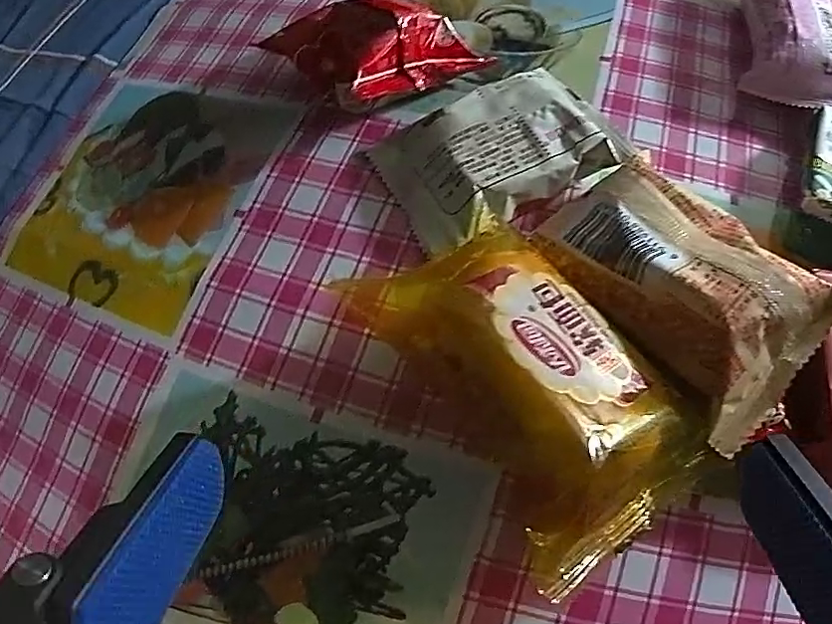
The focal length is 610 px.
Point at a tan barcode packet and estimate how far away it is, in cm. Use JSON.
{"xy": [726, 314], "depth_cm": 15.3}
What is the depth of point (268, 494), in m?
0.175
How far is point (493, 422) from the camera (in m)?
0.187
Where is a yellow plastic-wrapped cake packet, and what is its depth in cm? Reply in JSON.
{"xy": [592, 435], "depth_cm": 13.8}
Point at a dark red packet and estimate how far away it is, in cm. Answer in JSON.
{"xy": [371, 49], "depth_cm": 21.7}
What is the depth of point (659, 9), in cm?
28.7
